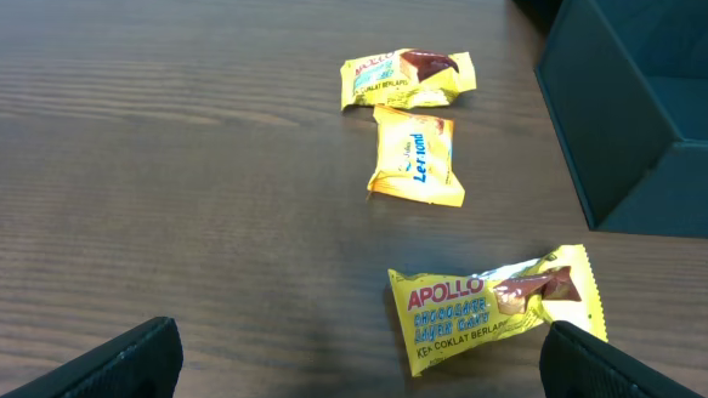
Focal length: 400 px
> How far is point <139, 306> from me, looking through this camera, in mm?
216
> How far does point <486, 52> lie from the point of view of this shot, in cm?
37.3
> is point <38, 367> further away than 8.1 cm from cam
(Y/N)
Y
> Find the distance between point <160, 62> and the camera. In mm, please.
358
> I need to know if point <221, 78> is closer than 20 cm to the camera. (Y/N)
N
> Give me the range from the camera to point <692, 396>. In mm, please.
60
